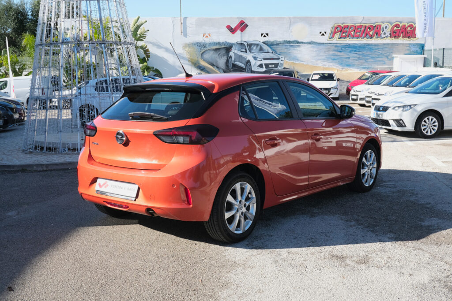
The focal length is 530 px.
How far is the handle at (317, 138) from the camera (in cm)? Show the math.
Edges: (311, 135), (322, 139)
Physical span ≈ 11.3 cm
Apparent span = √((322 − 311)² + (139 − 135)²) = 12 px
Depth = focal length × physical span ÷ apparent span = 530 × 11.3 ÷ 12 = 499.1 cm
